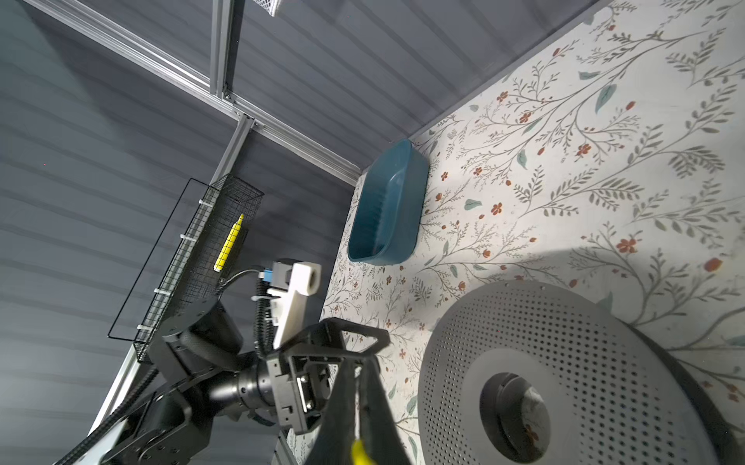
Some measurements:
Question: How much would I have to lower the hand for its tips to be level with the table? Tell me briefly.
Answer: I'd estimate 239 millimeters.

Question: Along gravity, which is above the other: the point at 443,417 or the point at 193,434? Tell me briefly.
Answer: It's the point at 193,434.

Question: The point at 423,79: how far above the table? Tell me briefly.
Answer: It's 69 millimeters up.

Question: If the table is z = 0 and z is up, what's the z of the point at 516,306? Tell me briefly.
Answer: It's 67 millimeters up.

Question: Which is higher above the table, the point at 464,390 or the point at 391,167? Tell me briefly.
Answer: It's the point at 464,390.

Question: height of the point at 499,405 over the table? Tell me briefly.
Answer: Its height is 42 millimeters.

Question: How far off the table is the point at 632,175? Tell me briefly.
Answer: Its height is 0 millimeters.

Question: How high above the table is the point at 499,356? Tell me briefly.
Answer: It's 67 millimeters up.

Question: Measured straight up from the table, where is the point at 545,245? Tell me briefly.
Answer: It's 0 millimeters up.

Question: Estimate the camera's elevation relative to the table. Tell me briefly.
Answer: The camera is at 296 millimeters.

